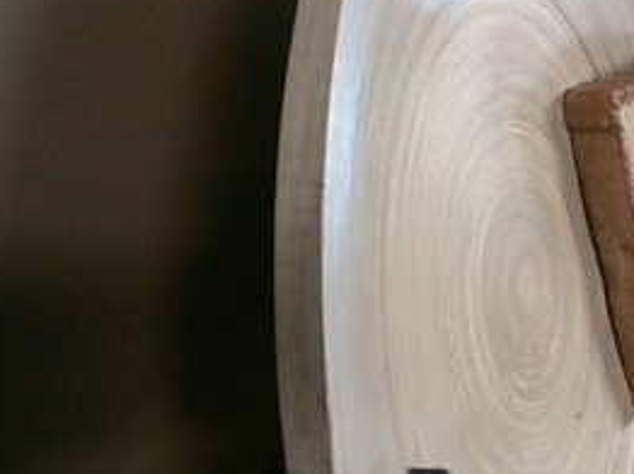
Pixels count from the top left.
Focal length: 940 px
more distant: the spot at pixel 601,49 or the plate seen at 460,64 - The spot at pixel 601,49.
Euclidean the spot at pixel 127,148–the spot at pixel 434,252 - 0.081 m.
